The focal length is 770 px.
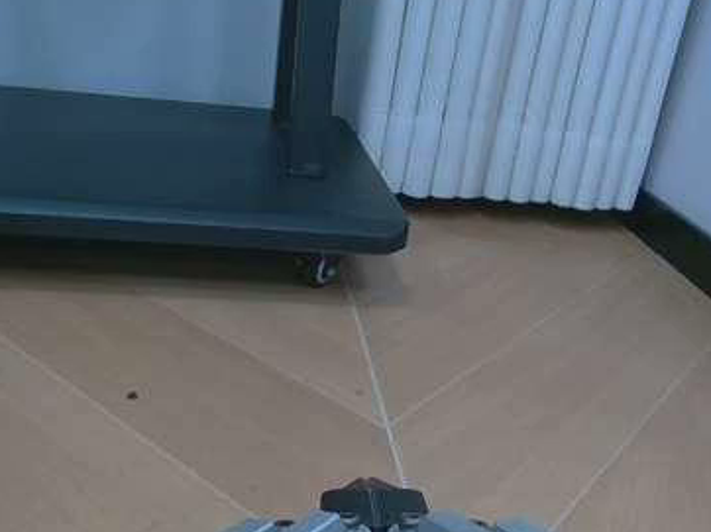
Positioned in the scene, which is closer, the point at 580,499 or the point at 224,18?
the point at 580,499

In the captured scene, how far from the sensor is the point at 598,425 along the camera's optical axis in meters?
0.616

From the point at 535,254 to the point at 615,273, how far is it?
97 millimetres

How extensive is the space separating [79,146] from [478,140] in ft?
1.580

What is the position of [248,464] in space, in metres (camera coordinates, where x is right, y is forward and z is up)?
(-0.072, 0.506, -0.134)

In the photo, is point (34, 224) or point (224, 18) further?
point (224, 18)

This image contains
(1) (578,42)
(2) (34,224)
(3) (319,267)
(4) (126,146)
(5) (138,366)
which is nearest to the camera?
(5) (138,366)

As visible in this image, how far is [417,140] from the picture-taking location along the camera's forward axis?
38.36 inches

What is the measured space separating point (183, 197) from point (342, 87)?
15.17 inches

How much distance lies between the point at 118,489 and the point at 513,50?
2.352 feet

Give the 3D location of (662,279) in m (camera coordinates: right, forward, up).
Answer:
(0.371, 0.940, -0.018)

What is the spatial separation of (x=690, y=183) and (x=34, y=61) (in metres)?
0.859

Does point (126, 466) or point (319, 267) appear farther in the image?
point (319, 267)

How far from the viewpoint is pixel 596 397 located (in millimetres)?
656

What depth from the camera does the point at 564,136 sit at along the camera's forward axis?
1.000 m

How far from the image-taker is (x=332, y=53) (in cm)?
77.7

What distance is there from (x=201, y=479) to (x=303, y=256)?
322 millimetres

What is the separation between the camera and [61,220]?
2.151 ft

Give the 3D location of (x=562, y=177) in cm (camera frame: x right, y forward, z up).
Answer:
(26.9, 101.9, 11.3)

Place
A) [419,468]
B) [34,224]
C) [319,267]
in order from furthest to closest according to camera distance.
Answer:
[319,267], [34,224], [419,468]

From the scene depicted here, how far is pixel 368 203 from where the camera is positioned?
761mm

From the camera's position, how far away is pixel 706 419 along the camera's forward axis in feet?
2.135

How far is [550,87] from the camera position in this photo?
97.4 cm
